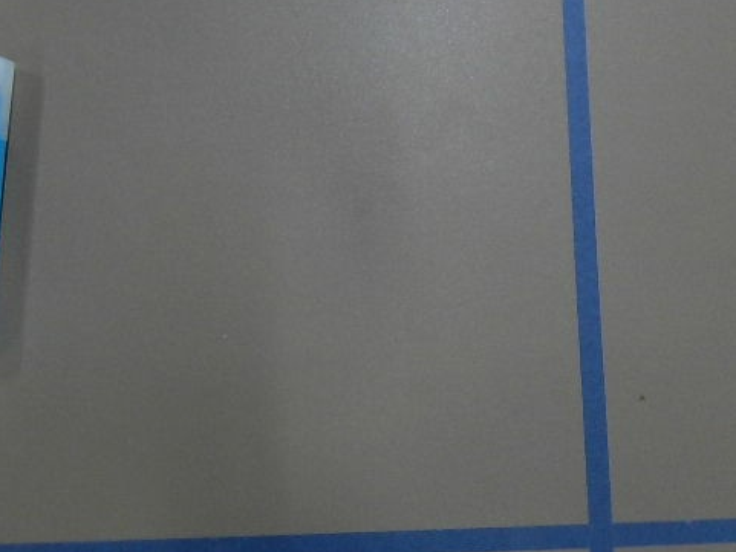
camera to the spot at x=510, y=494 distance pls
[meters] 0.307 m or so.
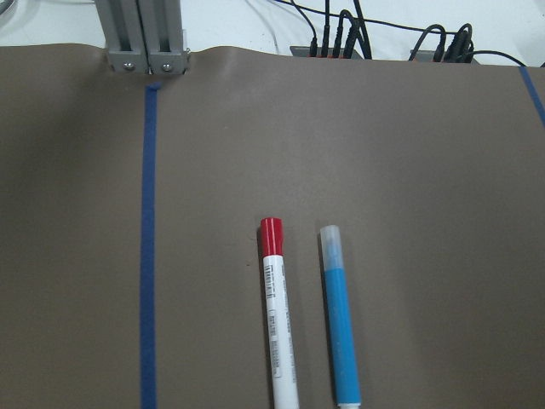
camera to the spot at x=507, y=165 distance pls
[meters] 0.383 m or so.
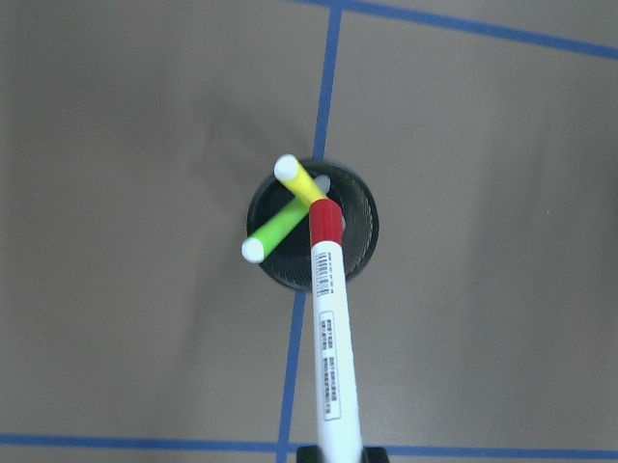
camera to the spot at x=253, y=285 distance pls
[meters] 0.401 m or so.
